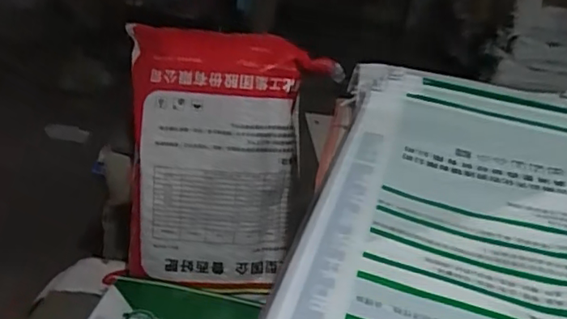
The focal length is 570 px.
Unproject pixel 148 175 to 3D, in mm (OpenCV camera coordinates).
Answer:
(-292, 34, 1236)

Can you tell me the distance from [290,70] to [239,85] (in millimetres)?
111

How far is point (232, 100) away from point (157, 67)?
7.04 inches

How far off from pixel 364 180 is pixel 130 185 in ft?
2.495

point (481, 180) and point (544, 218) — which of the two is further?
point (481, 180)

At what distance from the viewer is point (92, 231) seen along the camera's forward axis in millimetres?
1694

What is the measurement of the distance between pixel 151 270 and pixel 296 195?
1.216ft

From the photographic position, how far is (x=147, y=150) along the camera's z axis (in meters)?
1.214

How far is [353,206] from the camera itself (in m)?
0.661

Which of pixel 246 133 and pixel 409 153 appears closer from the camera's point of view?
pixel 409 153

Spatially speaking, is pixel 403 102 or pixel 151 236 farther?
pixel 151 236

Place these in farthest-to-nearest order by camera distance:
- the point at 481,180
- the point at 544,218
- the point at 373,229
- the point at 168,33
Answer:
the point at 168,33 > the point at 481,180 > the point at 544,218 > the point at 373,229

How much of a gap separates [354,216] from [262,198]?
605 mm

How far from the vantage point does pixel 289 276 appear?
1.825ft

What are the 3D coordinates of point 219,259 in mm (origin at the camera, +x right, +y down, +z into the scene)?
(-140, 221, 1261)

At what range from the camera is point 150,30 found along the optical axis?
1205mm

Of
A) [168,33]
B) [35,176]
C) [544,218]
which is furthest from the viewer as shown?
[35,176]

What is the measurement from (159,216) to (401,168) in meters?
0.675

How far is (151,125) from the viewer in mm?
1213

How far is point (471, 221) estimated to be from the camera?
672 mm

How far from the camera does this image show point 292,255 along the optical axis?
1.948 ft

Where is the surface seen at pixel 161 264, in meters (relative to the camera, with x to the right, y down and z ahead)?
(-0.274, 0.236, 1.283)

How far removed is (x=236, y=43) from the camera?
1146 mm
